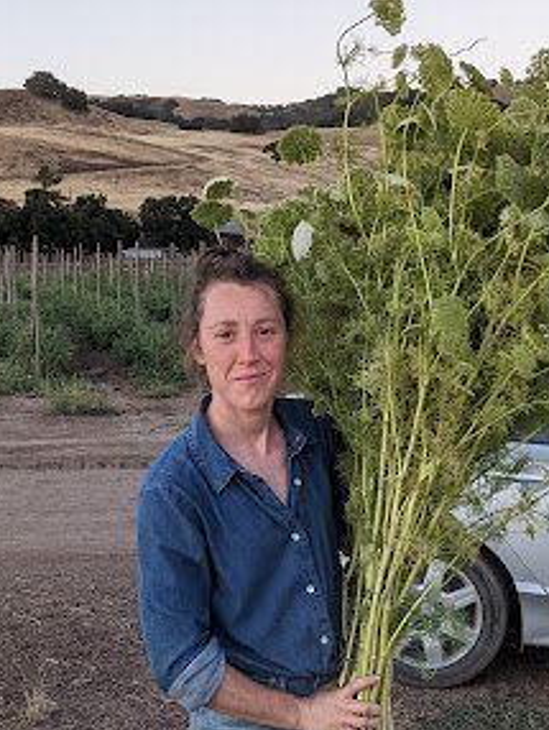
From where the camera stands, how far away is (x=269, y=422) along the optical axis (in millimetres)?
2891

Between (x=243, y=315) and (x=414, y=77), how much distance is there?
544mm

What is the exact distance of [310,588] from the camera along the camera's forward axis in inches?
112

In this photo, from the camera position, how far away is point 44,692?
6.45m

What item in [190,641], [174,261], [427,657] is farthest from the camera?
[174,261]

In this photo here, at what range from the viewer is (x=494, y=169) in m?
2.74

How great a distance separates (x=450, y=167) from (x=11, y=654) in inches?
186

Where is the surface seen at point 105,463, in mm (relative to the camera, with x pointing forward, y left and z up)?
(13761, 1496, -872)

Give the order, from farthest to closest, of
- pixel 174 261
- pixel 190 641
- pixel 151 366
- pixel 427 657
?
pixel 174 261 → pixel 151 366 → pixel 427 657 → pixel 190 641

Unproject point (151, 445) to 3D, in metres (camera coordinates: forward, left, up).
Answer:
(15.10, 1.19, -0.78)

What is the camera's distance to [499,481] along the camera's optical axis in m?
3.11

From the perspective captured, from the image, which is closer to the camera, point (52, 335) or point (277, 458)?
point (277, 458)

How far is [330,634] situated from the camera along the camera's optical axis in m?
2.90

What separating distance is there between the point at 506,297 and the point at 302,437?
487 millimetres

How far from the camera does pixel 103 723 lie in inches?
241

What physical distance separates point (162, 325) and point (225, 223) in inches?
931

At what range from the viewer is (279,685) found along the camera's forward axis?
2854mm

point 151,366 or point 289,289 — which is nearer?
point 289,289

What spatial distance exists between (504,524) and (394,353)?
428 millimetres

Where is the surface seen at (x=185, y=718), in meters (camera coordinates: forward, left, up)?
(6.10, 0.36, -1.41)

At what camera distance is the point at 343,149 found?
2869mm

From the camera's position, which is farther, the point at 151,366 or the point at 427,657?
the point at 151,366

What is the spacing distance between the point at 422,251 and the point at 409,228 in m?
0.05
